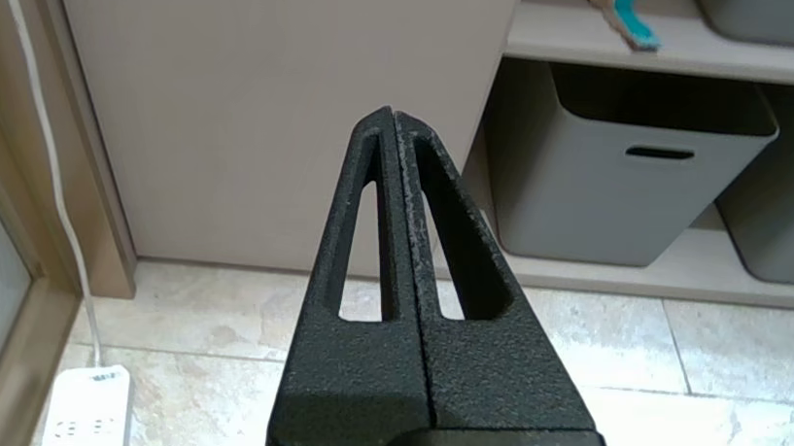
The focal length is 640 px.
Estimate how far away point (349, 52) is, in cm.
61.0
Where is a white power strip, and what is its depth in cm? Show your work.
Location: (89, 404)
Opposite edges: (47, 418), (129, 431)
Apparent size = √((129 − 47)² + (431 − 418)²) = 83 px
True size ≈ 9.8 cm
Depth = focal length × true size / apparent size = 640 × 9.8 / 83 = 75.6 cm
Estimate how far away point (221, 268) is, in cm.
93.2
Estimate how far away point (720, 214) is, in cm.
100.9
